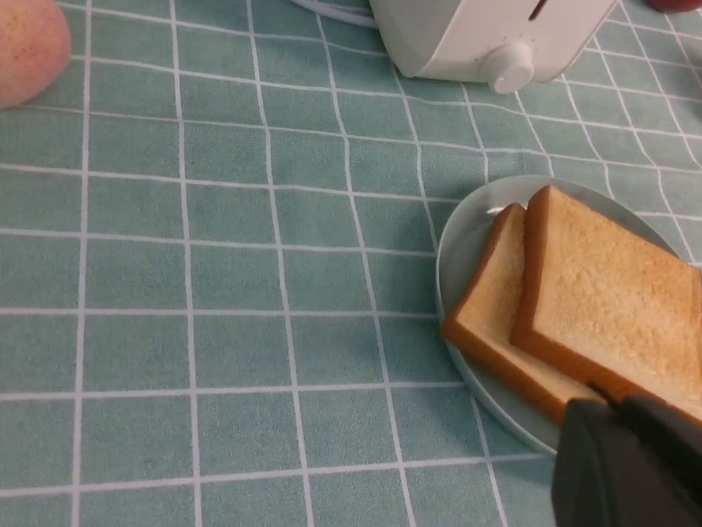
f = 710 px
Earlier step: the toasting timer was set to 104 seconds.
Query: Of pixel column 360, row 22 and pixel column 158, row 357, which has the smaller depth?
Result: Should be pixel column 158, row 357.
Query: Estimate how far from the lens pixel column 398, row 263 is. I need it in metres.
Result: Close to 0.403m.
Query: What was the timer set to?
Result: The toasting timer was set to 104 seconds.
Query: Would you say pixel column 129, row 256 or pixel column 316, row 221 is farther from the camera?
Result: The more distant is pixel column 316, row 221.
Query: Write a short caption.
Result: Sliced bread sits on a round plate on a green checked tablecloth, near a white appliance with a knob.
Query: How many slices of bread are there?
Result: There are two slices of bread.
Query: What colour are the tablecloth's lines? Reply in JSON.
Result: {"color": "white"}
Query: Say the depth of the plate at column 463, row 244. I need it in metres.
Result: Somewhere near 0.409m.
